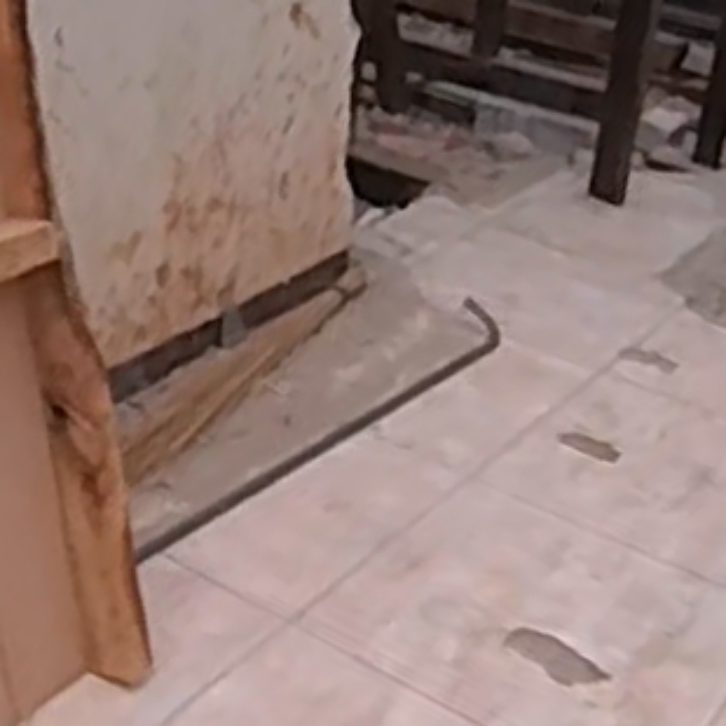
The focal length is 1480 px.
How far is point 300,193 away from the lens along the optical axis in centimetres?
226.5

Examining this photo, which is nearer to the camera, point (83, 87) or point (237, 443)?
point (83, 87)

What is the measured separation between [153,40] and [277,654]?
76.5 cm

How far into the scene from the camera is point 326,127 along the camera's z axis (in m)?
2.235

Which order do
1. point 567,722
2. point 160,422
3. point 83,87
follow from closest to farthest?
point 567,722, point 83,87, point 160,422

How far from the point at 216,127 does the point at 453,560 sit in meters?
0.670

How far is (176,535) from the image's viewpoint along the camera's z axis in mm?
1766

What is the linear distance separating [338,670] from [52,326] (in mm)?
473

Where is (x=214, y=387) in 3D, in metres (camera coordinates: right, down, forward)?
(-0.207, 0.033, 2.060)

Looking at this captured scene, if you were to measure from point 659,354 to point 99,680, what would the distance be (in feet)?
3.864

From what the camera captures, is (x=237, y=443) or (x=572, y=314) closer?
(x=237, y=443)

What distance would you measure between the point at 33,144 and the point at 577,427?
101.0cm

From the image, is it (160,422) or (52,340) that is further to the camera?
(160,422)

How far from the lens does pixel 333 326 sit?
228.3cm

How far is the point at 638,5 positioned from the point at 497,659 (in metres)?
1.643

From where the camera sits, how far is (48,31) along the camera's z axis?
159.2 cm

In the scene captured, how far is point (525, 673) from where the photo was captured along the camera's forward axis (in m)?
1.611

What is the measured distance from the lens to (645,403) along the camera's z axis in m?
2.197

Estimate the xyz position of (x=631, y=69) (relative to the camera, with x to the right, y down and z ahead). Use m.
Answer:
(0.522, -0.573, 2.888)

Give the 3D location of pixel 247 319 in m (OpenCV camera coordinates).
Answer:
(-0.175, -0.066, 2.231)

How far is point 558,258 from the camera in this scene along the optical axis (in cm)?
266.2

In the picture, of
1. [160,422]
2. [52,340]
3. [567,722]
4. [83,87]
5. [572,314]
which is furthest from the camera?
[572,314]

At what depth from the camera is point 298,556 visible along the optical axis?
176.6 centimetres
